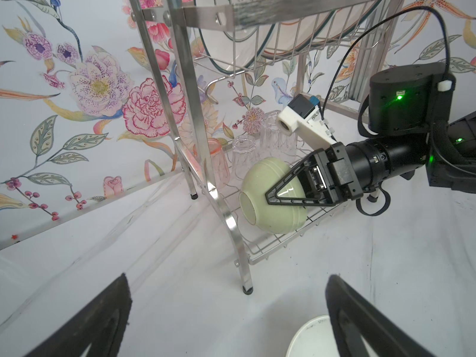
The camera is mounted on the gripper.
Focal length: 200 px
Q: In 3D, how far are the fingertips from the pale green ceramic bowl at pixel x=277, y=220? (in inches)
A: 7.5
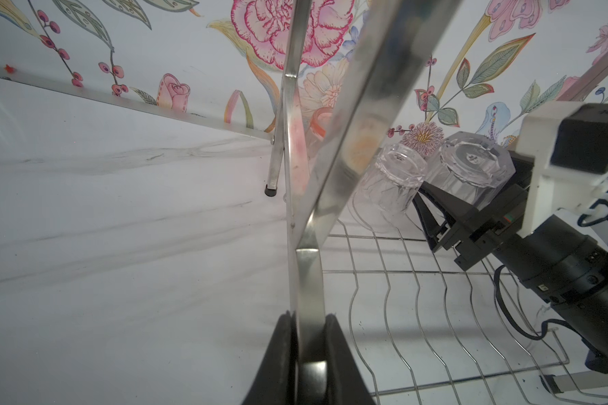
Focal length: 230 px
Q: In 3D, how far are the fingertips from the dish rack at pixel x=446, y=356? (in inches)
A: 9.2
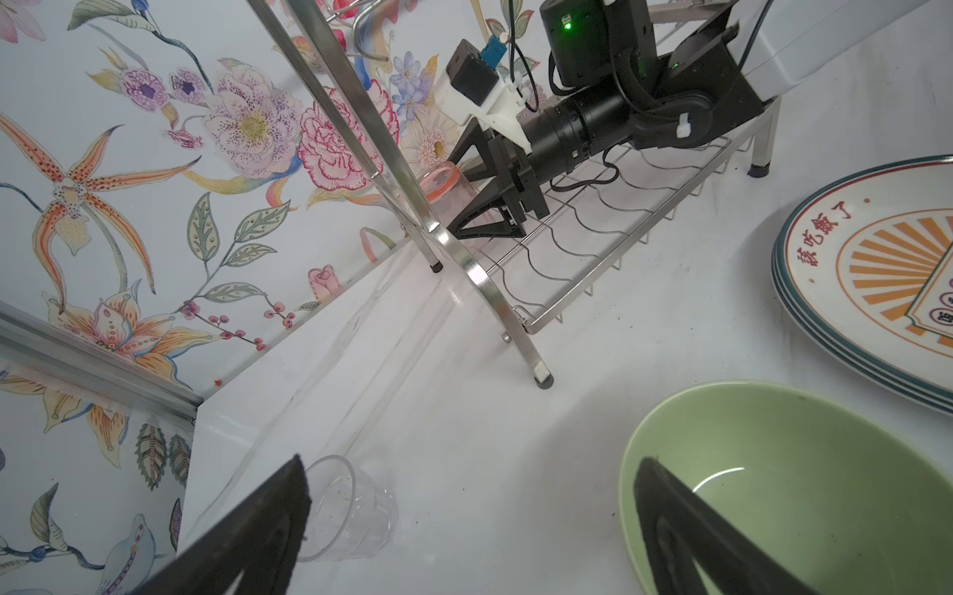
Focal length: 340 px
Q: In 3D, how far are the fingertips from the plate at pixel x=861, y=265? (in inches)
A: 13.0
